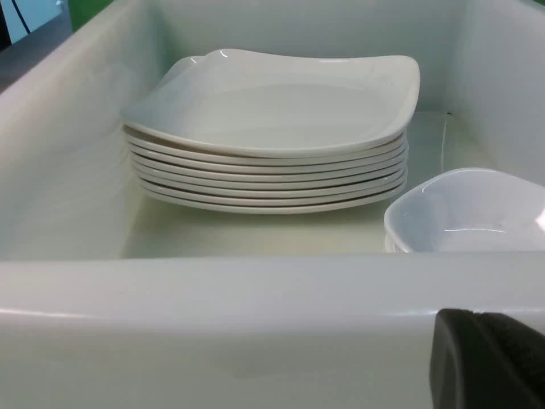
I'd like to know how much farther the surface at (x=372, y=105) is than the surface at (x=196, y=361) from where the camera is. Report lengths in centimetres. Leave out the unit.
31.3
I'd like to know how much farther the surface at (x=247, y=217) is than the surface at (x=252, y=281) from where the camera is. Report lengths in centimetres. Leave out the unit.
28.4
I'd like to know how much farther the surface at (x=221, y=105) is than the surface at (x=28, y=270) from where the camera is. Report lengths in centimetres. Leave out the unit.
30.9
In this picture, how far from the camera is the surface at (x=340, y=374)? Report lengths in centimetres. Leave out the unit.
14.6
